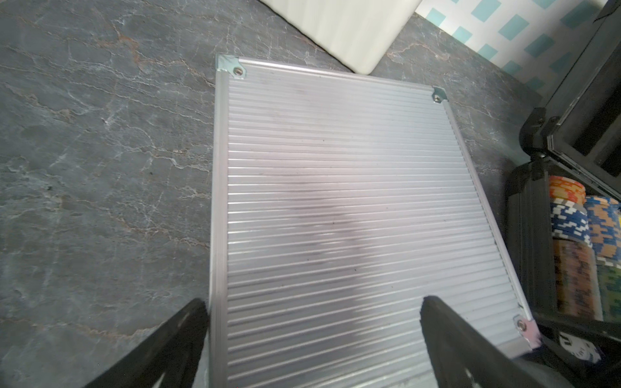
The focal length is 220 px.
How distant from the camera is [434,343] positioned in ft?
0.280

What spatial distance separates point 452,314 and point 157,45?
294 millimetres

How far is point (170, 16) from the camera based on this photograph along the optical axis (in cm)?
22.1

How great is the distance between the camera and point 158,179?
0.567ft

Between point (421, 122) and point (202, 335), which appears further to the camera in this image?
point (421, 122)

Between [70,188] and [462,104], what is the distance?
44.8 centimetres

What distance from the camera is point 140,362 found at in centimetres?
6.3

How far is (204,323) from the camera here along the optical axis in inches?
3.79

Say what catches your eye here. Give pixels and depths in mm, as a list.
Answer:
- small silver ribbed case (335, 201): 150 mm

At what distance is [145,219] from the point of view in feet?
0.531

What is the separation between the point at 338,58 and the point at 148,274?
0.270 metres

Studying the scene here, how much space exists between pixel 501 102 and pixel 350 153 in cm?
35.1

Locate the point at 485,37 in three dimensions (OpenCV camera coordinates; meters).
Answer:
(0.315, -0.258, 0.395)

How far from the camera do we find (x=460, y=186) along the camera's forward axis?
22.0cm

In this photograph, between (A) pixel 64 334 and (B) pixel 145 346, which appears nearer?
(B) pixel 145 346

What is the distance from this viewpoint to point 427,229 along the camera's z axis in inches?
6.81

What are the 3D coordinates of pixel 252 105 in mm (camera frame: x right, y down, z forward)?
(-55, -71, 197)

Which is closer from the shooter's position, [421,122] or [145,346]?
[145,346]
